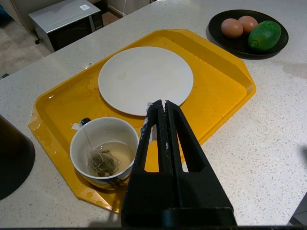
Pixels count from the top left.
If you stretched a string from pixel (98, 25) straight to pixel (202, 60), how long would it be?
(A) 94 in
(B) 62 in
B
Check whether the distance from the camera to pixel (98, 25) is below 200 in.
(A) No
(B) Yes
B
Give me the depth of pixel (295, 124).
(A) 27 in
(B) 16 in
B
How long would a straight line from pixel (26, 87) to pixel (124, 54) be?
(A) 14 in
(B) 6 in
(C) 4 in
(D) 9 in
D
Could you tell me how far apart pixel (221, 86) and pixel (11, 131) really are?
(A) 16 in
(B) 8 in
A
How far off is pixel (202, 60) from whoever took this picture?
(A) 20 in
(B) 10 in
A
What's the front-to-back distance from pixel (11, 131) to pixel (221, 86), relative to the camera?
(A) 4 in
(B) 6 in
B
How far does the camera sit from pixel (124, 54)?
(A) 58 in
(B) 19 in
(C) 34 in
B
